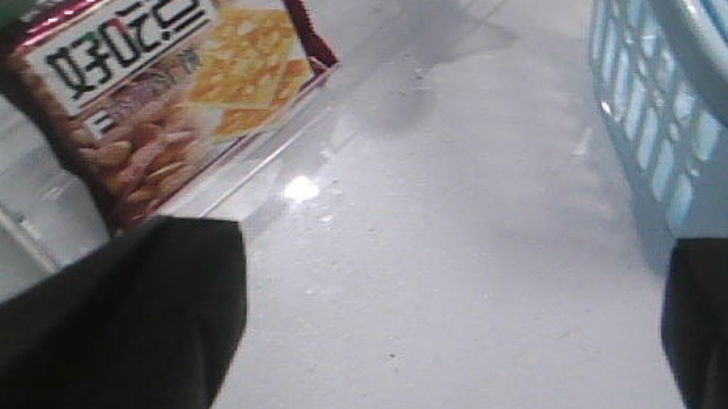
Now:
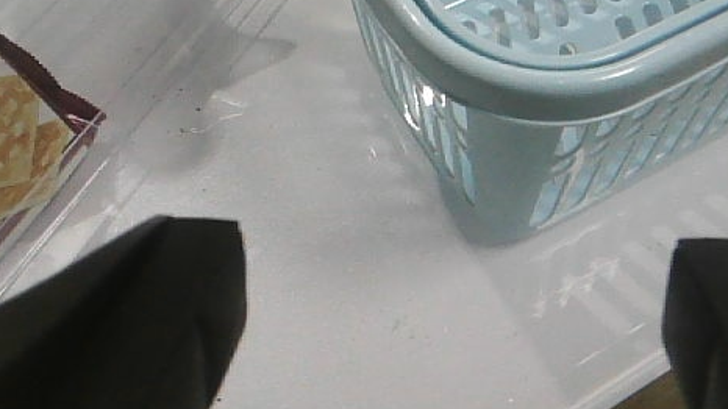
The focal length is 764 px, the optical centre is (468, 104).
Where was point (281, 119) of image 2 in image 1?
[493, 104]
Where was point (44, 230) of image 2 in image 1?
[269, 153]
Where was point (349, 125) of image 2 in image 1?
[556, 125]
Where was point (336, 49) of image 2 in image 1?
[556, 49]
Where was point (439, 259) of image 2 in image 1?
[623, 280]
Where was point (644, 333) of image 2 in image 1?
out of view
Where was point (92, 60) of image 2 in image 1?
[335, 10]
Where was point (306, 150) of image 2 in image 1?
[512, 140]
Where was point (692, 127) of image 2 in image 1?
out of view
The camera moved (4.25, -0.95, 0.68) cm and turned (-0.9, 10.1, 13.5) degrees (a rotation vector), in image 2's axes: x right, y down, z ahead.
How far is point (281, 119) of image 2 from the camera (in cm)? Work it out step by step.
Match in image 1: (493, 104)
Lens distortion: small
Corrected for the turn = (493, 104) rotated by (0.9, -10.1, -13.5) degrees = (357, 102)
Shift in x = 357 − 281 = 76 px
Pixels from centre = 357 − 468 = -111 px
Depth = (focal length × move right − pixels from centre × move ahead) ÷ shift = (764 × 4.25 − (-111) × 0.68) ÷ 76 = (3247 − (-75.48)) ÷ 76 = 3322.48 ÷ 76 = 43.7 cm
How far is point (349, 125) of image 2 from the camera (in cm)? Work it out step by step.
Match in image 1: (556, 125)
Lens distortion: small
Corrected for the turn = (556, 125) rotated by (0.9, -10.1, -13.5) degrees = (423, 108)
Shift in x = 423 − 349 = 74 px
Pixels from centre = 423 − 468 = -45 px
Depth = (focal length × move right − pixels from centre × move ahead) ÷ shift = (764 × 4.25 − (-45) × 0.68) ÷ 74 = (3247 − (-30.6)) ÷ 74 = 3277.6 ÷ 74 = 44.3 cm
